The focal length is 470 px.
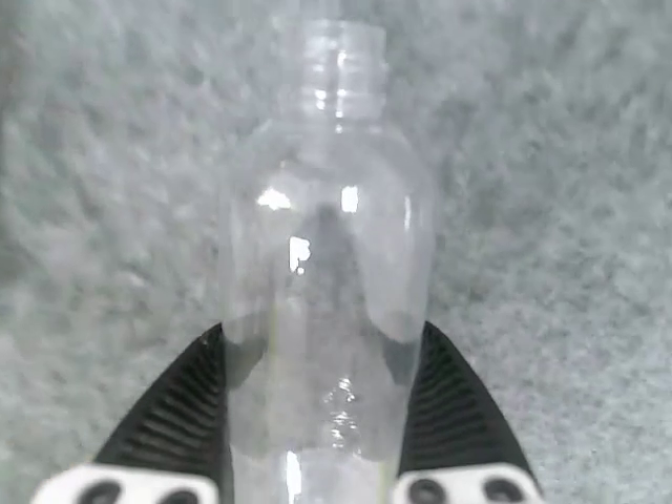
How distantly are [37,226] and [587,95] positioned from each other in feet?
0.407

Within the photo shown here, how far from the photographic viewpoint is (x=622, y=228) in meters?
0.111

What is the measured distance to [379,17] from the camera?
95mm

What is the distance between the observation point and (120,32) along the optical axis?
94mm

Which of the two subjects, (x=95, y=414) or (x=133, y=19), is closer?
(x=133, y=19)

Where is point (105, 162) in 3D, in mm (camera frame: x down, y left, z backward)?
(-20, 52, -103)

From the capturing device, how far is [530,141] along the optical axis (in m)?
0.104

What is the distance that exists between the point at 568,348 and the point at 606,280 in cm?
2.0

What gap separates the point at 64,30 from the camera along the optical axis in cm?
9.4

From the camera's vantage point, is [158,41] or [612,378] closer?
[158,41]

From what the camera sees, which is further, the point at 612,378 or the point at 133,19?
the point at 612,378

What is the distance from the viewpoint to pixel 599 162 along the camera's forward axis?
10.5cm

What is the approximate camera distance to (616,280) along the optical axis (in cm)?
11.6

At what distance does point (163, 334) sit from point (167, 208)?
0.032 meters

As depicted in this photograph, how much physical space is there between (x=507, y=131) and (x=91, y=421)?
12.7cm

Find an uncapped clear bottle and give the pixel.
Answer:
[327,210]

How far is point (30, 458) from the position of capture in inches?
5.13

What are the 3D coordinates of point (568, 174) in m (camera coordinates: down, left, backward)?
(-0.017, -0.050, -0.106)
